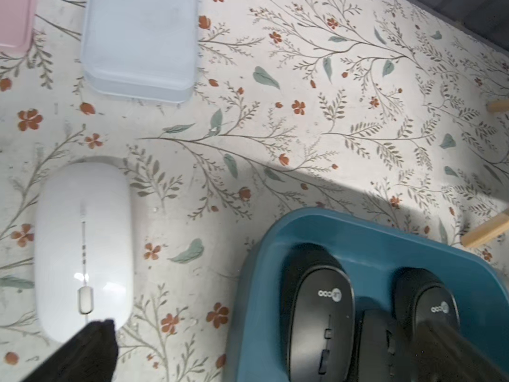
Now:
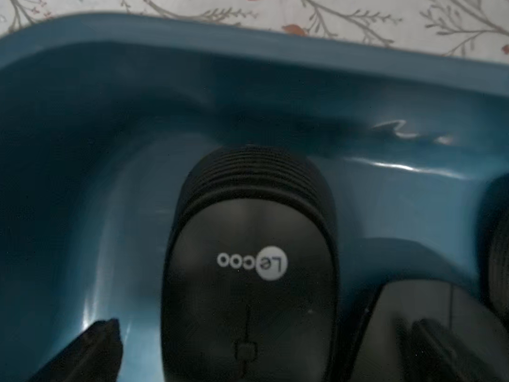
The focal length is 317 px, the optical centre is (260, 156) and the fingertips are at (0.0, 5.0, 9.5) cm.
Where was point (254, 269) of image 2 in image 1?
[331, 297]
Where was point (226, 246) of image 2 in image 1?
[321, 287]
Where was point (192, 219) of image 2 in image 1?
[307, 277]
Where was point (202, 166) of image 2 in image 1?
[296, 256]
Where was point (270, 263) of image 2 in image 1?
[336, 295]
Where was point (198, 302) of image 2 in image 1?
[311, 313]
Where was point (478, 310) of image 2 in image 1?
[395, 319]
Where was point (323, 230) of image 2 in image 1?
[348, 284]
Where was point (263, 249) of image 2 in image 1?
[333, 289]
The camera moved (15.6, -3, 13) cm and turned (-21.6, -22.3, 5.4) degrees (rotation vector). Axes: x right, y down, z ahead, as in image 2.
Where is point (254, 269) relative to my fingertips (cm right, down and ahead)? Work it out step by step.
Same point in image 1: (331, 297)
Lens distortion: small
Without the rotation = (331, 297) rotated by (21.6, 22.3, -5.4) degrees = (477, 167)
Parallax in x = 477 − 254 = 223 px
Pixels from centre = 477 − 260 = 217 px
Depth = (focal length × move right − pixels from centre × move ahead) ÷ parallax = (317 × 15.6 − 217 × 13) ÷ 223 = (4945.2 − 2821) ÷ 223 = 2124.2 ÷ 223 = 9.5 cm
Right of the camera ≈ -0.2 cm
Down from the camera ≈ 3.2 cm
From the fingertips = (right, down, depth) − fingertips = (-0.2, 3.2, 9.5) − (0.0, 5.0, 9.5) = (-0.2, -1.8, 0.0) cm
Between the fingers? maybe
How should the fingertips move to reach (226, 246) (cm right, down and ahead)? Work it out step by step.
Same point in image 1: (321, 287)
Lens distortion: small
Without the rotation = (321, 287) rotated by (21.6, 22.3, -5.4) degrees = (465, 157)
Parallax in x = 465 − 226 = 239 px
Pixels from centre = 465 − 260 = 205 px
Depth = (focal length × move right − pixels from centre × move ahead) ÷ parallax = (317 × 15.6 − 205 × 13) ÷ 239 = (4945.2 − 2665) ÷ 239 = 2280.2 ÷ 239 = 9.5 cm
Right of the camera ≈ -1.0 cm
Down from the camera ≈ 2.5 cm
From the fingertips = (right, down, depth) − fingertips = (-1.0, 2.5, 9.5) − (0.0, 5.0, 9.5) = (-1.0, -2.5, 0.0) cm
Between the fingers? no
